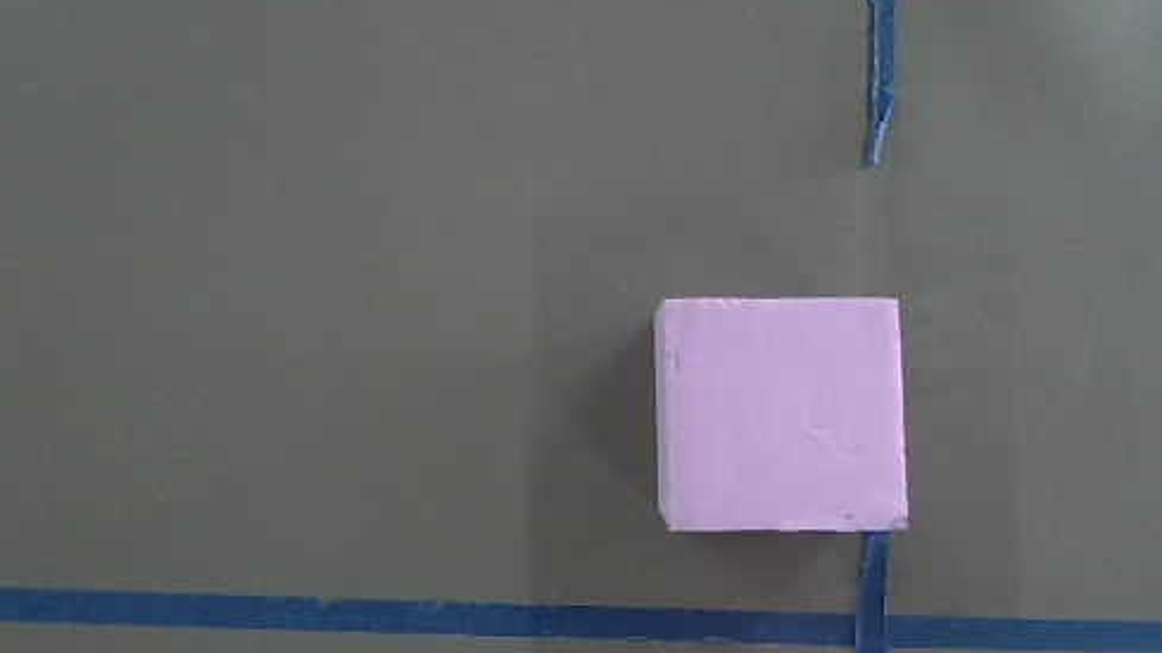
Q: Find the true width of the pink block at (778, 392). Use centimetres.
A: about 6.3 centimetres
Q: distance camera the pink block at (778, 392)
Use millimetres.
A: about 284 millimetres
